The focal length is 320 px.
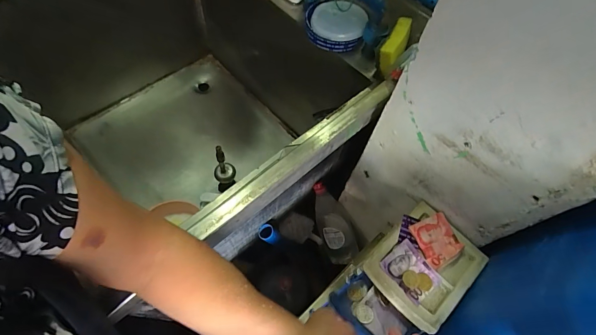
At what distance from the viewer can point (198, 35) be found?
1026 millimetres

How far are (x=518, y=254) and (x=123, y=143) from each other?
0.971m

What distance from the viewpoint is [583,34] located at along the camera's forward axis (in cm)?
26.5

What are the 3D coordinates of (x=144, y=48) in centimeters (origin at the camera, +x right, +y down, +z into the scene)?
(-45.9, -35.6, 97.1)

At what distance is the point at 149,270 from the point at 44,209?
0.128m

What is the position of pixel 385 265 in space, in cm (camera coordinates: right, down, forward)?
(13.5, 15.2, 50.2)

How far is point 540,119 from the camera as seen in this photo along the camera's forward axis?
0.331 metres

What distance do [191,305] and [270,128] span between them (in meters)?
0.723

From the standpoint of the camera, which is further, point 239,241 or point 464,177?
point 239,241

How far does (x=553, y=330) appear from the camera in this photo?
33.4cm

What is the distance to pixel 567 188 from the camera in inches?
14.03

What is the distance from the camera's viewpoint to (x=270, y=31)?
0.797m

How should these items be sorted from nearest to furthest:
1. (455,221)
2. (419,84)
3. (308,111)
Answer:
1. (419,84)
2. (455,221)
3. (308,111)

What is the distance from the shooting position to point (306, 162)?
1.567 ft

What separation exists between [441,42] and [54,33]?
33.57 inches

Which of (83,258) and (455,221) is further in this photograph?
(455,221)

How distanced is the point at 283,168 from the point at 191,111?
2.186 feet

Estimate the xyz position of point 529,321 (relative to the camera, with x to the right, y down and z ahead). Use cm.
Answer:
(26.0, 17.3, 36.5)

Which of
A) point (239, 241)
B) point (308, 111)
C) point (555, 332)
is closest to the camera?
point (555, 332)

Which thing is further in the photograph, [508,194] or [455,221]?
[455,221]

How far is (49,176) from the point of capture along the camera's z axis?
215mm

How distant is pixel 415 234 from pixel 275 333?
0.282 metres

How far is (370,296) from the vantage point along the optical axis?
1.715 feet
